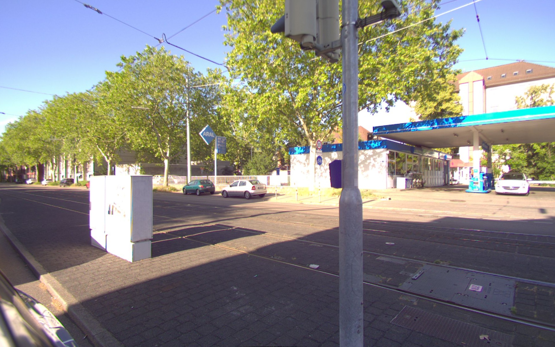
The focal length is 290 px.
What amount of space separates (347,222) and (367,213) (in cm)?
312

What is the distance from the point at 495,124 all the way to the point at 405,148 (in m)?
7.59

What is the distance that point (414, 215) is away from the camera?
10975mm

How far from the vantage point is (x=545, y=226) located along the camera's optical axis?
8.06m

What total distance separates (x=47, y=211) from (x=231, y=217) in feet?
29.6

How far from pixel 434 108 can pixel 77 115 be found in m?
55.9

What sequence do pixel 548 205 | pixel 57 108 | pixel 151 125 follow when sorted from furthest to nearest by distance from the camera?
pixel 57 108
pixel 151 125
pixel 548 205

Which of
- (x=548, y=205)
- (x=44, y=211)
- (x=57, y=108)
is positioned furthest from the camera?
(x=57, y=108)

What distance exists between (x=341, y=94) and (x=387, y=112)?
2047 cm

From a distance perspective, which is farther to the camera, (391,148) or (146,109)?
(146,109)

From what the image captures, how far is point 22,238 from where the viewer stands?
6.88 meters

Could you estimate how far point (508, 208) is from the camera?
42.1ft

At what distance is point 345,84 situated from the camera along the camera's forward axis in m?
1.88

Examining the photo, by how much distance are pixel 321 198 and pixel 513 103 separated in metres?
50.3

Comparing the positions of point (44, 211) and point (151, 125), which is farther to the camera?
point (151, 125)

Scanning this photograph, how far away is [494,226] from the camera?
25.5ft

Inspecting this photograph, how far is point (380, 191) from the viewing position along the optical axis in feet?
72.7

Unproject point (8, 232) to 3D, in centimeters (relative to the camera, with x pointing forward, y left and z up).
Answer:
(788, 724, -158)

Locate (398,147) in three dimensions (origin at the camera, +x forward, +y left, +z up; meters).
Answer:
(24.54, -10.63, 2.05)

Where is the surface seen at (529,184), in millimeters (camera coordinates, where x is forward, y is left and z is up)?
(18251, -16244, -755)

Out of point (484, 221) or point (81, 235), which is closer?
point (81, 235)

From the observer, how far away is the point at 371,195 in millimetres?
18900

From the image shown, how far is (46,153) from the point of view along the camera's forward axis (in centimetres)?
6728
